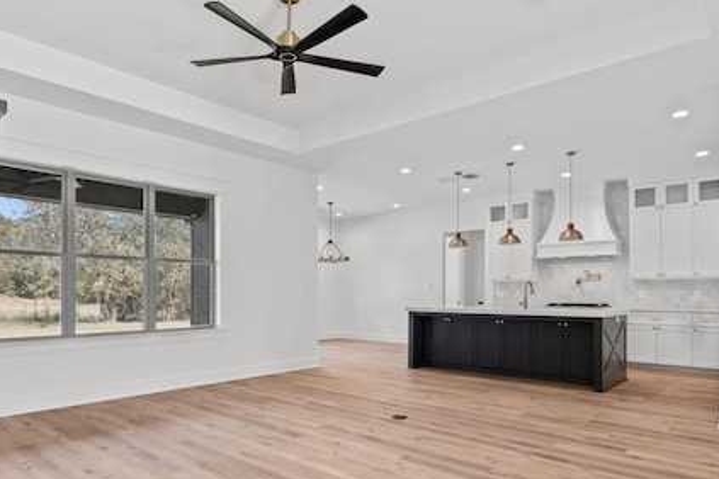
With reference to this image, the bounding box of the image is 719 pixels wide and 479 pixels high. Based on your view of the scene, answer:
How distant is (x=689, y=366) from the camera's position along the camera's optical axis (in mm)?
7778

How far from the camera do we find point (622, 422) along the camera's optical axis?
4.46 meters

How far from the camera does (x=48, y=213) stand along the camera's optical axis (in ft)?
15.6

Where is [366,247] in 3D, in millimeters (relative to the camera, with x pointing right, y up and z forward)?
(122, -210, 12347)

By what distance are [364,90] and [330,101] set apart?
0.44 meters

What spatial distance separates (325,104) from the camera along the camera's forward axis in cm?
576

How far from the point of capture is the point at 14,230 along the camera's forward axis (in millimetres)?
4499

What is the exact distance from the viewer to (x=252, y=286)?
259 inches

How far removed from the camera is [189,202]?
6077mm

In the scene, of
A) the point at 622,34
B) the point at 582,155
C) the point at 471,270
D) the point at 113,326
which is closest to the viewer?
the point at 622,34

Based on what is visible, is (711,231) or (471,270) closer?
(711,231)

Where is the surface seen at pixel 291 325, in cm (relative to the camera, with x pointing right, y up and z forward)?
(-98, -123, 709)

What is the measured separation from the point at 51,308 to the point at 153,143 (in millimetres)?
2085

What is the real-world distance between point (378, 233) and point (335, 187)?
10.7 feet

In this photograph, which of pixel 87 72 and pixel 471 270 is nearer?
pixel 87 72

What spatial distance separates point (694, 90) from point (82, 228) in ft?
19.5

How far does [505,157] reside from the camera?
722 cm

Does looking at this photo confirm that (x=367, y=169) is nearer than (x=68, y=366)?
No

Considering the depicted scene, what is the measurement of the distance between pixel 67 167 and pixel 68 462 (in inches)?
117

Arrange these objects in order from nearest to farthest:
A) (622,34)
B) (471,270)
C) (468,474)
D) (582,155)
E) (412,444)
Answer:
(468,474), (412,444), (622,34), (582,155), (471,270)

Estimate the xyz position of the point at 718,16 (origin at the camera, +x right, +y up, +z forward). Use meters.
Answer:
(2.35, 1.46, 3.75)

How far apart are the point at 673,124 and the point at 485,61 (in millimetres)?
2546

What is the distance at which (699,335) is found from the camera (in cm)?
773
